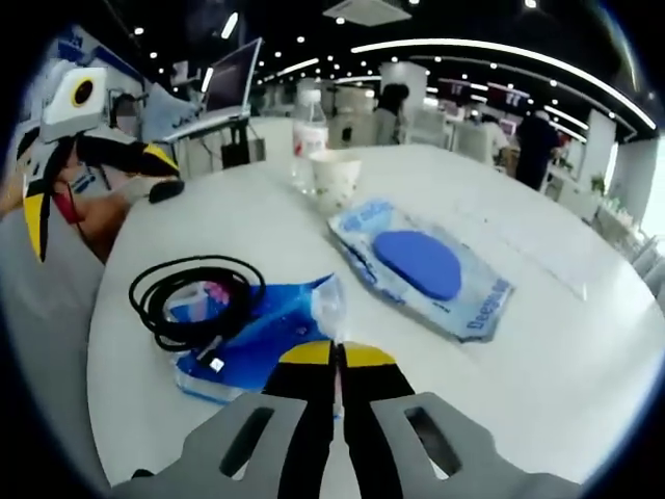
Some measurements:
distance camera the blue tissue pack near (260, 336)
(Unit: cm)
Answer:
13
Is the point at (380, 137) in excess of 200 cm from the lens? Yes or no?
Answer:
Yes
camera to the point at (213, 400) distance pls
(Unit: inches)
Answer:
4
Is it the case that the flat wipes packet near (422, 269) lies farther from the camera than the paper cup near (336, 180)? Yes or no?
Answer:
No
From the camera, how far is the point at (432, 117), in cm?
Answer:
223
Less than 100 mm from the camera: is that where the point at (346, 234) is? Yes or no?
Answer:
No
